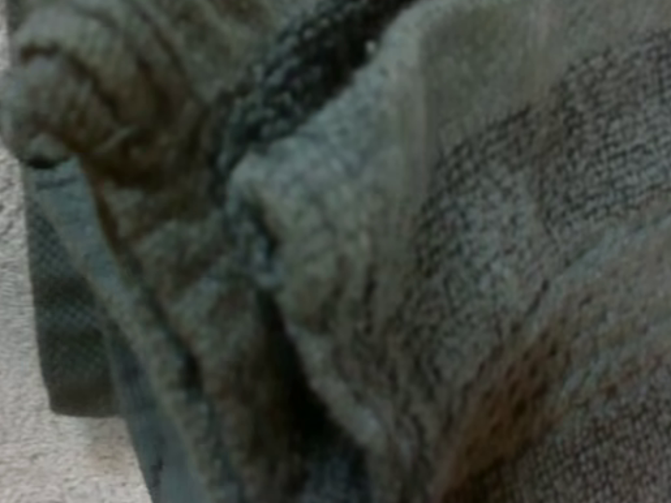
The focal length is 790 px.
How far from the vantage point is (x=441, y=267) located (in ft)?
0.418

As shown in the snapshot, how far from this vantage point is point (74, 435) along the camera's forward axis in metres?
0.232

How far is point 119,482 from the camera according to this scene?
0.773 feet

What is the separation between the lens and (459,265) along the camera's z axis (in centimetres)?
12.9

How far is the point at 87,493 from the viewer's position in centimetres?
23.7

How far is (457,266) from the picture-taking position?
12.9 cm

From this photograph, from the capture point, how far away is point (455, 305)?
0.128 metres

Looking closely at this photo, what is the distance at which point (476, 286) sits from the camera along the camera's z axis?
13.0 centimetres
